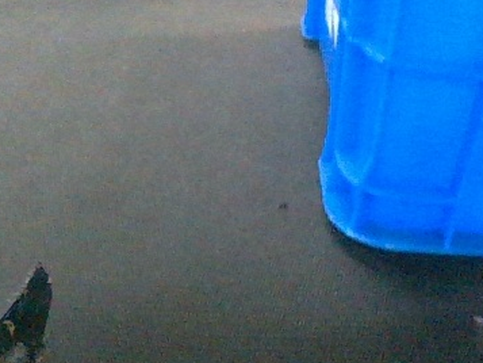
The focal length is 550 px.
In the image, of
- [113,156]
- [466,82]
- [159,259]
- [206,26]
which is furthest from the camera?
[206,26]

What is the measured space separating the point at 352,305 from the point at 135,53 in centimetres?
30.6

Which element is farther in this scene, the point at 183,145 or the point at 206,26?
the point at 206,26

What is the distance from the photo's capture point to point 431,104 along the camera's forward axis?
206 millimetres

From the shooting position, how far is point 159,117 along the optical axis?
0.357 meters

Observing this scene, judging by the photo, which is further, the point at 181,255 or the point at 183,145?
the point at 183,145

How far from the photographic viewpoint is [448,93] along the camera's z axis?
20.2 cm

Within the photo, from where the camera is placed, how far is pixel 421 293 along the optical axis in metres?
0.235

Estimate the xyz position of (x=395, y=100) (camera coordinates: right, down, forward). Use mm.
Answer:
(59, -31, 208)

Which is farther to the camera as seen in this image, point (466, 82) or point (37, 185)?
point (37, 185)

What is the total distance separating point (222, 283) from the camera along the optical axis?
9.36 inches

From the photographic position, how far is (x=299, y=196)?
287 millimetres

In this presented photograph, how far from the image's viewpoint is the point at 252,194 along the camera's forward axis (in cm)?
28.7

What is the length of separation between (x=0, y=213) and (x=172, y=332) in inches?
4.47

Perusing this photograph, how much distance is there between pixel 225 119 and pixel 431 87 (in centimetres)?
17.4

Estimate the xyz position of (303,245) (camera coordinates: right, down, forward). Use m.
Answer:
(0.029, 0.030, 0.256)

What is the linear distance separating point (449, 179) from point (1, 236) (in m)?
0.203

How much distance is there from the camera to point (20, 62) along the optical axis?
0.432 meters

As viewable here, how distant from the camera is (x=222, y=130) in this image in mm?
343

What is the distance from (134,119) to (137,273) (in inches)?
5.51

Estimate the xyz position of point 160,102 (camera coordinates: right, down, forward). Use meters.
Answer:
(-0.056, -0.055, 0.375)

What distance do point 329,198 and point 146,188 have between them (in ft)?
0.319

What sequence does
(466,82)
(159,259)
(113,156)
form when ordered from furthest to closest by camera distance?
(113,156)
(159,259)
(466,82)
